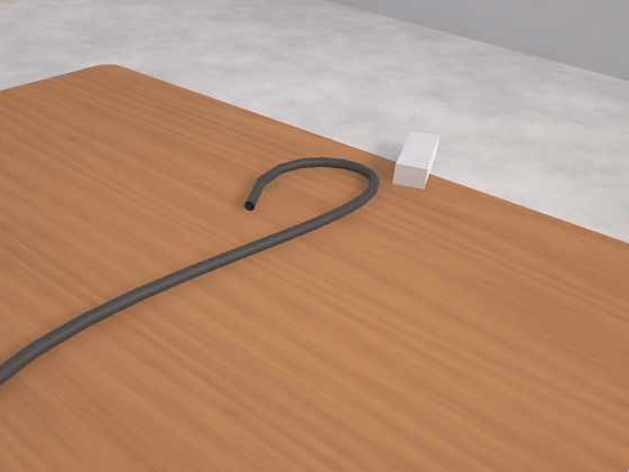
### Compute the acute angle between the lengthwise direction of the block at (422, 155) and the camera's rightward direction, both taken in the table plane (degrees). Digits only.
73

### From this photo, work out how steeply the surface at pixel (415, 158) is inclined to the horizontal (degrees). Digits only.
0

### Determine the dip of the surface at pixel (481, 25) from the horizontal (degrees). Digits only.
90

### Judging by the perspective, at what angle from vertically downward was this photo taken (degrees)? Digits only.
58

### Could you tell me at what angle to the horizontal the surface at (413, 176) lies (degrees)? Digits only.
90

